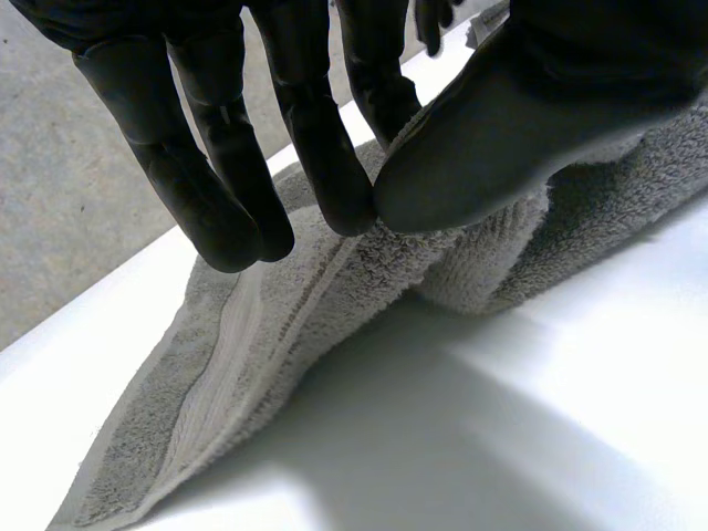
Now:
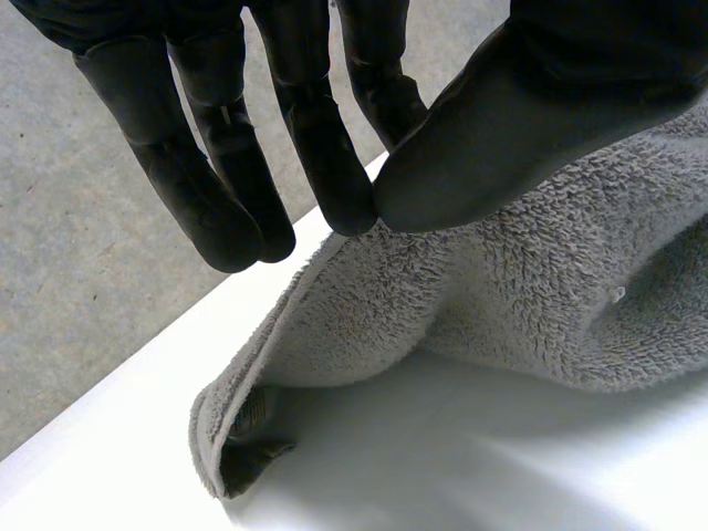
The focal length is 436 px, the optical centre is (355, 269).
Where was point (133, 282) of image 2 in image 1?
[119, 197]
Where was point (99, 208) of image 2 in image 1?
[85, 122]
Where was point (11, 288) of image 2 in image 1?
[2, 193]
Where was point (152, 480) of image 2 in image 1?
[126, 358]
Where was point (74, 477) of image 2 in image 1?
[62, 360]
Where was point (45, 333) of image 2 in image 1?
[36, 239]
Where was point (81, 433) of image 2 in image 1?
[69, 328]
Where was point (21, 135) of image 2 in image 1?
[5, 41]
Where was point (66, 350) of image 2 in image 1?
[56, 257]
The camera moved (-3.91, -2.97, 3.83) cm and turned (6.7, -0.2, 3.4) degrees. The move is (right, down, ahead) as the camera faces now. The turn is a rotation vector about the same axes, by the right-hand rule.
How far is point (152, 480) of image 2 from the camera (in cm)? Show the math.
Match in image 1: (126, 358)
Lens distortion: small
Without the rotation = (126, 358) rotated by (-6.7, 0.2, -3.4) degrees = (128, 426)
Disparity in y = 426 - 480 = -54 px
Pixels from centre = 426 - 269 = 157 px
Depth = (focal length × move down - pixels from centre × move ahead) / disparity = (436 × (-2.97) - 157 × 3.83) / (-54) = (-1294.92 - 601.31) / (-54) = -1896.23 / (-54) = 35.1 cm
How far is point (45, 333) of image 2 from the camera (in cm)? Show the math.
Match in image 1: (36, 239)
Lens distortion: small
Without the rotation = (36, 239) rotated by (-6.7, 0.2, -3.4) degrees = (38, 309)
Disparity in y = 309 - 333 = -24 px
Pixels from centre = 309 - 269 = 40 px
Depth = (focal length × move down - pixels from centre × move ahead) / disparity = (436 × (-2.97) - 40 × 3.83) / (-24) = (-1294.92 - 153.2) / (-24) = -1448.12 / (-24) = 60.3 cm
